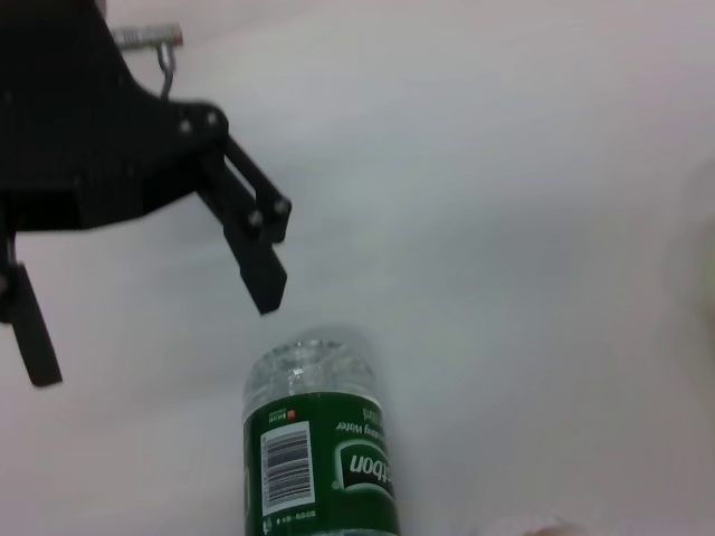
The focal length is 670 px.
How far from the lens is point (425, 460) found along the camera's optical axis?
0.305m

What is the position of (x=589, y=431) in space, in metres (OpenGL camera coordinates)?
(0.100, -0.072, -0.303)

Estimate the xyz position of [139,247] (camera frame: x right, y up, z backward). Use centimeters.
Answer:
(-13.6, 1.3, -40.9)

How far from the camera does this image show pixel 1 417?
0.349 metres

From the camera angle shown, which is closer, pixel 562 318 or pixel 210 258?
pixel 562 318

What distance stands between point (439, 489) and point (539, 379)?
71 mm

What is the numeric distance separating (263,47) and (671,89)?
289 mm

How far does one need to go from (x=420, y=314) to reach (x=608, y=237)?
4.34 inches

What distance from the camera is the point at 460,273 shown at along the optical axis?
14.36 inches

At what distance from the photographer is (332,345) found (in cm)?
28.7

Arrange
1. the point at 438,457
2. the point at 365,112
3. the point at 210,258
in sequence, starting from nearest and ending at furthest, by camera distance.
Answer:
1. the point at 438,457
2. the point at 210,258
3. the point at 365,112

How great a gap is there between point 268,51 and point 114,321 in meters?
0.245

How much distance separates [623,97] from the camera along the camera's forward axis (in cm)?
42.9

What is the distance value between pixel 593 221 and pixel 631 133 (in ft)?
0.244

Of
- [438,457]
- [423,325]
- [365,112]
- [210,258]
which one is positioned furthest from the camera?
[365,112]

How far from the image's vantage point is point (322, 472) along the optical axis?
246 mm

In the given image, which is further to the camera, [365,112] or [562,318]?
[365,112]

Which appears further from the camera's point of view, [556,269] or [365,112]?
[365,112]

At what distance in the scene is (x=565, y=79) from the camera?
447mm

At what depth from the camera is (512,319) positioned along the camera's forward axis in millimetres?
342

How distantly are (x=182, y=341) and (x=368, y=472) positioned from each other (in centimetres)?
15.3

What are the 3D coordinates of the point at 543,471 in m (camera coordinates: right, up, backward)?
(0.077, -0.088, -0.295)

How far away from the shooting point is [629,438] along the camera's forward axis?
29.9cm
